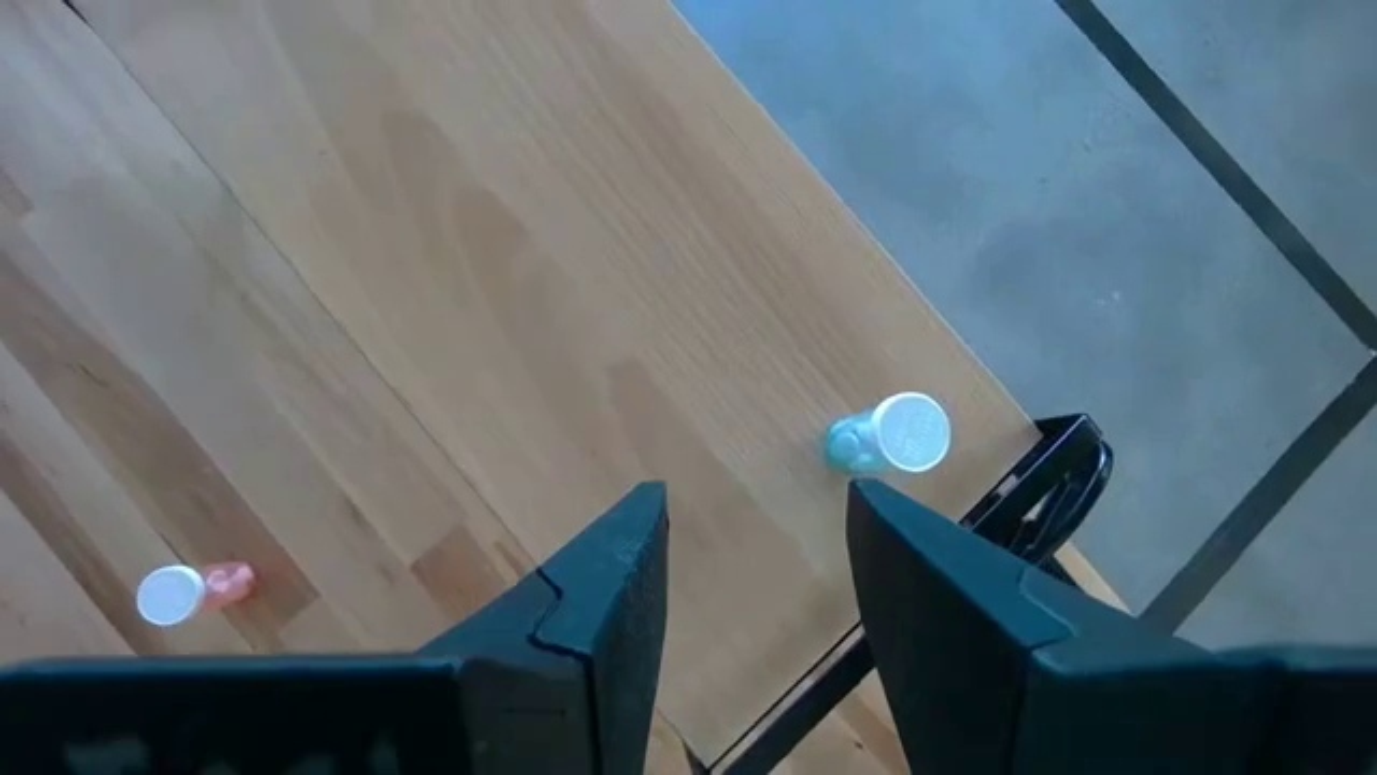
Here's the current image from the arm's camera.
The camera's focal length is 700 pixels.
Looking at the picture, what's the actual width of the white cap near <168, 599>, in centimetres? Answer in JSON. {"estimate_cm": 3}
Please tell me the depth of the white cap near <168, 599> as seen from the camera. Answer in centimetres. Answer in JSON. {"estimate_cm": 32}
